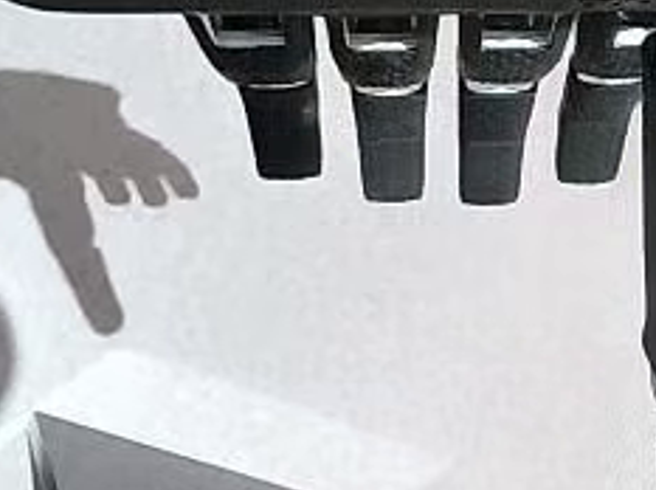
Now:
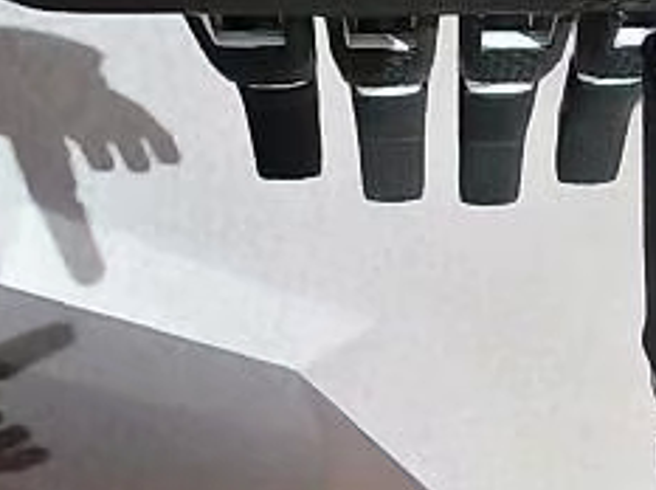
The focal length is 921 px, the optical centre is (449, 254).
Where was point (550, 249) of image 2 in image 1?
[622, 381]
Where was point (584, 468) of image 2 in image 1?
out of view
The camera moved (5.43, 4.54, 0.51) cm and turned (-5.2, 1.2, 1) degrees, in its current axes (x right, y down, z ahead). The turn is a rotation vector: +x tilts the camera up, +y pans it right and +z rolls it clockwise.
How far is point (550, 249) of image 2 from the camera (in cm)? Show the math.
Match in image 1: (622, 381)
Lens distortion: small
With the camera's turn undone = (622, 381) rotated by (5.2, -1.2, -1) degrees = (602, 294)
Disparity in x = 602 − 550 = 52 px
Pixels from centre = 602 − 449 = 153 px
Depth = (focal length × move right − pixels from centre × move ahead) ÷ disparity = (921 × 5.43 − 153 × 0.51) ÷ 52 = (5001.03 − 78.03) ÷ 52 = 4923 ÷ 52 = 94.7 cm
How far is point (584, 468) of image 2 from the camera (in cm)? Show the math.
Match in image 1: out of view, so can't triangulate
Depth by eye ≈ 98.3 cm
